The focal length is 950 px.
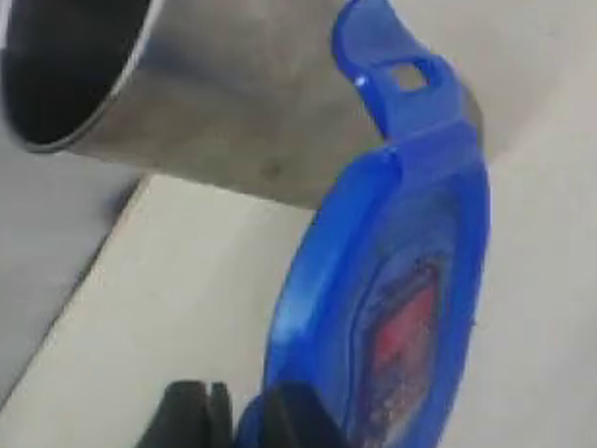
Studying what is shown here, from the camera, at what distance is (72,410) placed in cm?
51.0

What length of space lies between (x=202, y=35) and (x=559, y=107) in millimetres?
136

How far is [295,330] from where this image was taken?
4.86 inches

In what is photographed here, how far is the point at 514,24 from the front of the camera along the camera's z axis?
348 mm

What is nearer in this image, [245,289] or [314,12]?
[314,12]

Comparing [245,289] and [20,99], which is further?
[245,289]

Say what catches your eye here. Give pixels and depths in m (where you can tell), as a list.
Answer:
- grey steel cup [183, 74]: 0.251 m
- blue lid [406, 276]

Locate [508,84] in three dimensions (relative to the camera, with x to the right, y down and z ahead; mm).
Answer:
(74, -49, 343)

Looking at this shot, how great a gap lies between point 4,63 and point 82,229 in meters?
0.220

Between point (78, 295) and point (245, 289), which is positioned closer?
point (245, 289)

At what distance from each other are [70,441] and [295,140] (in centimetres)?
28.5

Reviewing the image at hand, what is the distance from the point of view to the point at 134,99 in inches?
9.76

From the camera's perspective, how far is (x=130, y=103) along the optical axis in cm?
24.8

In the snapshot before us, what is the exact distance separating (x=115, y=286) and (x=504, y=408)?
10.09 inches

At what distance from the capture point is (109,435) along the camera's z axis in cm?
47.8

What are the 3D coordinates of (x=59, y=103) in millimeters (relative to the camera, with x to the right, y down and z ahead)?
(-75, -38, 296)

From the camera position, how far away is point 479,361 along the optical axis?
32.5 cm

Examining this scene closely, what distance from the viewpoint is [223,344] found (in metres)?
0.429
